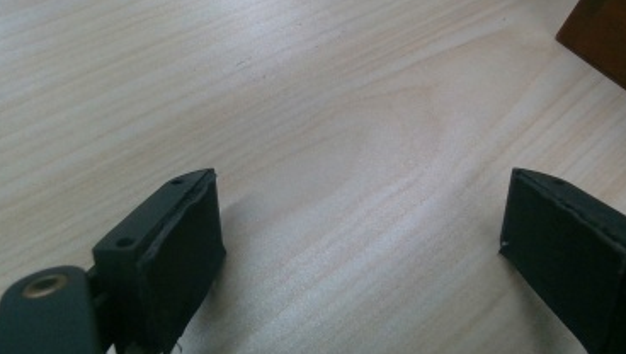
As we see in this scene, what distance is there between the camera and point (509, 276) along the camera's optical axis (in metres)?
0.102

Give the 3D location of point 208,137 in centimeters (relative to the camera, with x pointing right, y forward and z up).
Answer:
(-3.5, 12.6, 1.4)

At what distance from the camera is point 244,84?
13.6cm

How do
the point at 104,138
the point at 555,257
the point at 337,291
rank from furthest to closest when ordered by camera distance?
the point at 104,138
the point at 337,291
the point at 555,257

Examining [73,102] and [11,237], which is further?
[73,102]

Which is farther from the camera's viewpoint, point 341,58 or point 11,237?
point 341,58

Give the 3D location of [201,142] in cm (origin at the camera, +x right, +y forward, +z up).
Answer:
(-3.7, 12.5, 1.2)

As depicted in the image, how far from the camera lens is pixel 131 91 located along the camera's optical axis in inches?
5.35

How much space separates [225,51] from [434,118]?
0.272ft

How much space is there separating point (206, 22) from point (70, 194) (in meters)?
0.083

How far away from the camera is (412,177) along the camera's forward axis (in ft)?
0.381

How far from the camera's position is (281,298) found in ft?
0.333

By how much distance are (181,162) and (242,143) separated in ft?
0.068

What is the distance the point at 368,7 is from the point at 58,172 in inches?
5.10

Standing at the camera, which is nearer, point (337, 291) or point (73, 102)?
point (337, 291)

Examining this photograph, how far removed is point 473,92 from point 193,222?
0.347ft

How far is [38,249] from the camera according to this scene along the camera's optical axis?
4.37 inches

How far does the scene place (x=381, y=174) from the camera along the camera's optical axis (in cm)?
11.7

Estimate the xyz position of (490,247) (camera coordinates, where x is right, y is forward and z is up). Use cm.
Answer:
(5.1, 10.5, -2.0)

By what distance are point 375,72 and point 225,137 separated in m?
0.059

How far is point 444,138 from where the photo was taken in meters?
0.122

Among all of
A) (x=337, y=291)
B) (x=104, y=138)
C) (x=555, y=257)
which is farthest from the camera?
(x=104, y=138)

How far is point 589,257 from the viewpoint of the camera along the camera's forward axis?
0.065 metres
